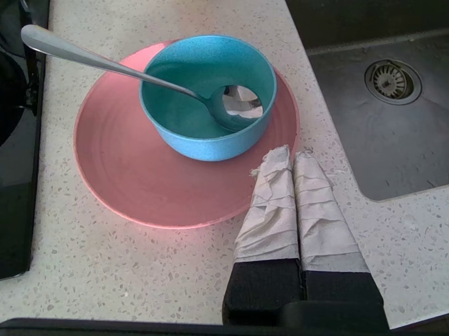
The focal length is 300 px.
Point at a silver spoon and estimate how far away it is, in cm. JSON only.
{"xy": [234, 105], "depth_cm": 27.4}
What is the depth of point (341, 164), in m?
0.30
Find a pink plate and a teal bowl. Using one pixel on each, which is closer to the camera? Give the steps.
Pink plate: pixel (167, 190), depth ≈ 26.6 cm
Teal bowl: pixel (205, 62), depth ≈ 29.6 cm
Comparison: 26.6 < 29.6
Closer to the camera: pink plate
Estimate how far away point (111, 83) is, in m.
0.29
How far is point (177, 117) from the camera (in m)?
0.28
